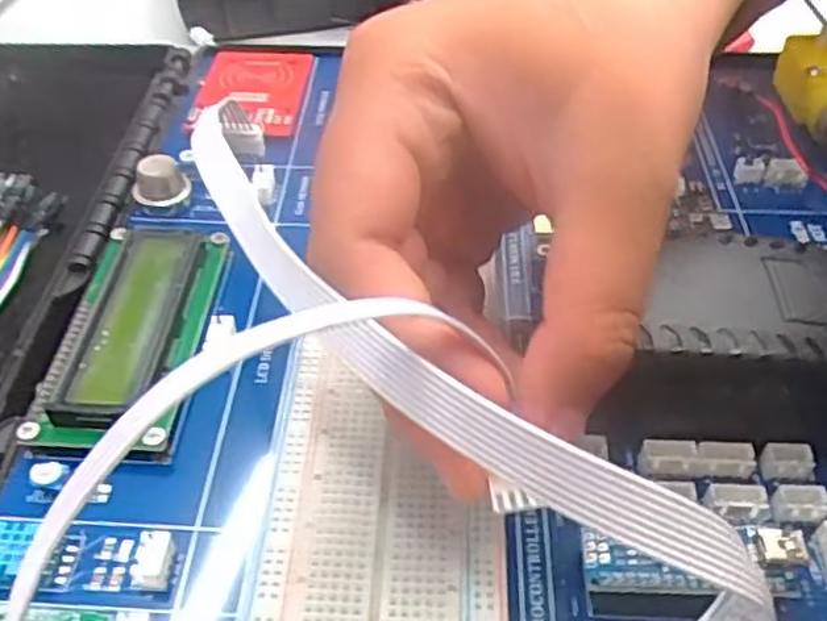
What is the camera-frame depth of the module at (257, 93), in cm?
31.9
